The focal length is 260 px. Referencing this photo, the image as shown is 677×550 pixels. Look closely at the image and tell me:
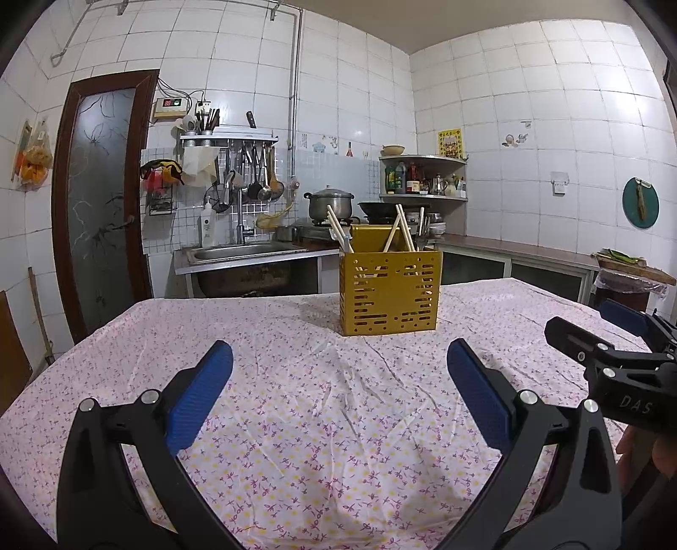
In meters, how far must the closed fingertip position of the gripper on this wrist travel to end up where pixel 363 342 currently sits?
0.247

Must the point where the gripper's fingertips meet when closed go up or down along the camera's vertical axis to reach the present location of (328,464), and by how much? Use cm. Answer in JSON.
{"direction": "down", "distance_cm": 11.8}

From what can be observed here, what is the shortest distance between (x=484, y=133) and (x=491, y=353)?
2104 mm

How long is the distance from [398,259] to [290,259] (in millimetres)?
843

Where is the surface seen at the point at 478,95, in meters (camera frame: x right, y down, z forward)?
(1.196, -1.488, 1.625)

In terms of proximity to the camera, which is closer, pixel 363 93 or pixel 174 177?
pixel 174 177

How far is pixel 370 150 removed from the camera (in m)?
1.957

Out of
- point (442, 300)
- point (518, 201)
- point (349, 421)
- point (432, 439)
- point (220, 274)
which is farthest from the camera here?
point (518, 201)

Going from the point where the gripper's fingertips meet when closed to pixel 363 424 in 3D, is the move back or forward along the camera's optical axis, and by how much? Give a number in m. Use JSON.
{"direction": "forward", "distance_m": 0.078}

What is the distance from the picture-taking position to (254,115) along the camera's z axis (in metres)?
1.366

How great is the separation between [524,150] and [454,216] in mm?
869

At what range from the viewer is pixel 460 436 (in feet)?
0.587

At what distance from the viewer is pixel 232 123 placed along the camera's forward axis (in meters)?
1.305

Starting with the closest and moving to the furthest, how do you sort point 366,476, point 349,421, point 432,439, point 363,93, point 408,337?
point 366,476 < point 432,439 < point 349,421 < point 408,337 < point 363,93

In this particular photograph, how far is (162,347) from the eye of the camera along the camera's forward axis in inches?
12.34

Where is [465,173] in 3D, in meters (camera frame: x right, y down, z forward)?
(1.074, -0.813, 1.923)

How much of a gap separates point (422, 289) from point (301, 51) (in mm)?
1989

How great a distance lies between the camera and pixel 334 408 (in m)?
0.232

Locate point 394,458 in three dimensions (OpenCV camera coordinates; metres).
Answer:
(0.045, 0.151, 0.167)

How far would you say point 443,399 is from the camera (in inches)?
9.16

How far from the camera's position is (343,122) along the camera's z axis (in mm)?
1759

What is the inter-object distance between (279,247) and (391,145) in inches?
50.90

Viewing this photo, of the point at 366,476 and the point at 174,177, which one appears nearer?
the point at 366,476

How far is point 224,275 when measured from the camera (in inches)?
39.28

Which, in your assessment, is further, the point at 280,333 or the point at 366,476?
the point at 280,333

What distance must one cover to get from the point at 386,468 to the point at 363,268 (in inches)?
10.36

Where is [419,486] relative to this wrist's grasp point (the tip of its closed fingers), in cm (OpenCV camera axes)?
(6.0, 12.3, 0.4)
